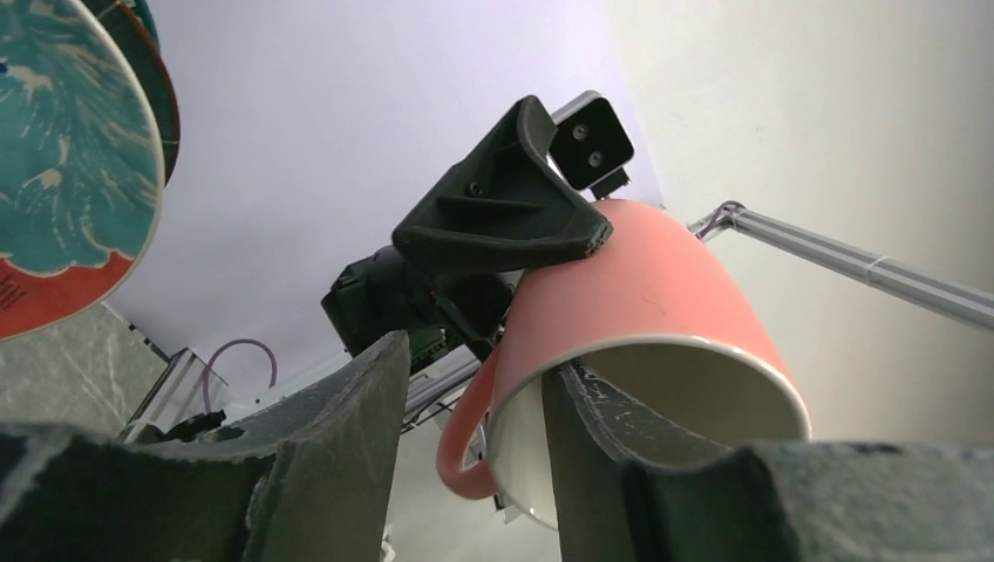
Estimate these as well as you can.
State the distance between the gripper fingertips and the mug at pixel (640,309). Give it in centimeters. 4.9 cm.
